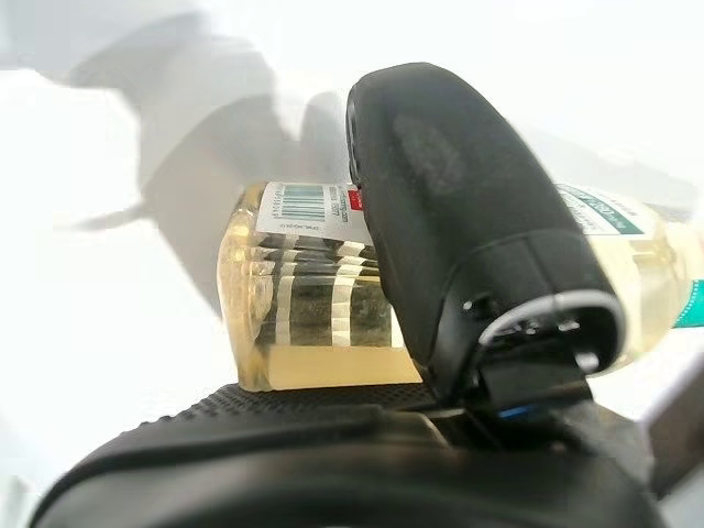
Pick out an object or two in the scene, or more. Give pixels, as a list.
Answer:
- bottle (314, 325)

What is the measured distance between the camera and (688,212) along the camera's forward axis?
0.436ft
